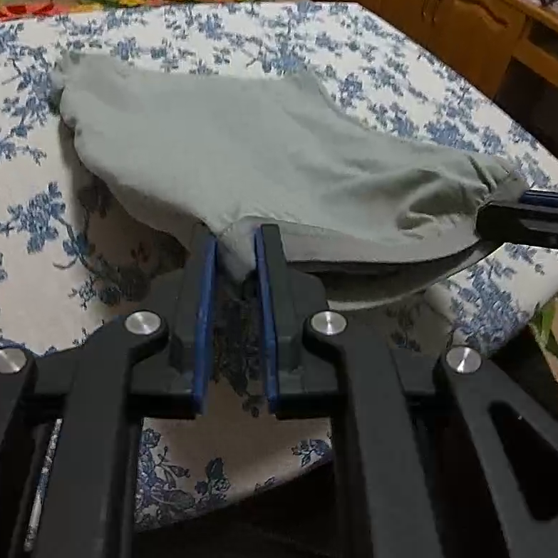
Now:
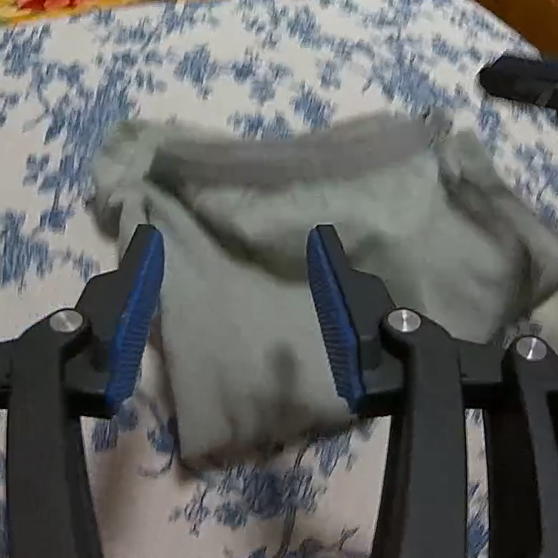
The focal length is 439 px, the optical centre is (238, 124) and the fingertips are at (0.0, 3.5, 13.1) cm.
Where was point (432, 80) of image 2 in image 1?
[307, 61]
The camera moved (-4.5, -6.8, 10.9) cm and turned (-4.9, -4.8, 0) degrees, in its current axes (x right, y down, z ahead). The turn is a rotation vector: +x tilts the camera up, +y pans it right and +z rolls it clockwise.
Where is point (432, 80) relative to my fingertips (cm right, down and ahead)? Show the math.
Same point in image 1: (307, 61)
Lens distortion: too large to triangulate
Estimated depth ≈ 32.2 cm
Right of the camera ≈ 15.3 cm
Down from the camera ≈ -3.5 cm
From the fingertips = (right, down, depth) - fingertips = (15.3, -3.5, 32.2) - (0.0, 3.5, 13.1) = (15.3, -7.0, 19.1) cm
Is that point where the fingertips would close? no
